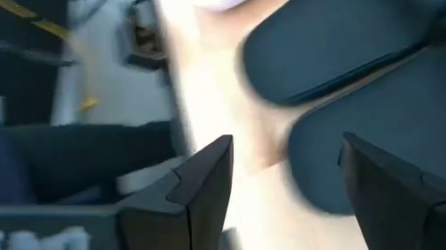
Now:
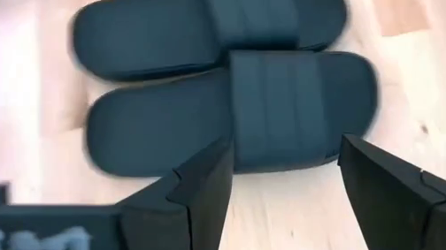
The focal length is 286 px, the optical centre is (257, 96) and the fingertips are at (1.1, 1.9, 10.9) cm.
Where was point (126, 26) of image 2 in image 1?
[290, 42]
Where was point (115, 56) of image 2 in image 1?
[291, 78]
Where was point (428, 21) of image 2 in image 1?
out of view
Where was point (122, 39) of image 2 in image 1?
[292, 57]
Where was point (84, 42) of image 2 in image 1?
[257, 75]
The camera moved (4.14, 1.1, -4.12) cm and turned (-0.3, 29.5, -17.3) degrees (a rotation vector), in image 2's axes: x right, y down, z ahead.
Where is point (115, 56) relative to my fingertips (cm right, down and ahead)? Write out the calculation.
In image 1: (291, 78)
Lens distortion: small
Corrected for the turn = (291, 78) rotated by (0.3, -29.5, 17.3) degrees = (144, 63)
Disparity in x = 144 − 115 = 29 px
Pixels from centre = 144 − 257 = -113 px
Depth = (focal length × move right − pixels from centre × move ahead) ÷ disparity = (286 × 4.14 − (-113) × (-4.12)) ÷ 29 = (1184.04 − 465.56) ÷ 29 = 718.48 ÷ 29 = 24.8 cm
Right of the camera = (x − centre x) × depth ÷ focal length = (115 − 257) × 24.8 ÷ 286 = -12.3 cm
Down from the camera = (y − centre y) × depth ÷ focal length = (56 − 96) × 24.8 ÷ 286 = -3.5 cm
From the fingertips = (right, down, depth) − fingertips = (-12.3, -3.5, 24.8) − (1.1, 1.9, 10.9) = (-13.4, -5.4, 13.9) cm
Would closing now pinch that exact spot? no
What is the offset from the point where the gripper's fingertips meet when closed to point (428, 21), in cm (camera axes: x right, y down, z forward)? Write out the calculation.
In image 1: out of view, so can't triangulate
Depth by eye ≈ 27.7 cm
Right of the camera ≈ 16.8 cm
Down from the camera ≈ -7.4 cm
From the fingertips = (right, down, depth) − fingertips = (16.8, -7.4, 27.7) − (1.1, 1.9, 10.9) = (15.7, -9.3, 16.8) cm
Would closing now pinch that exact spot? no
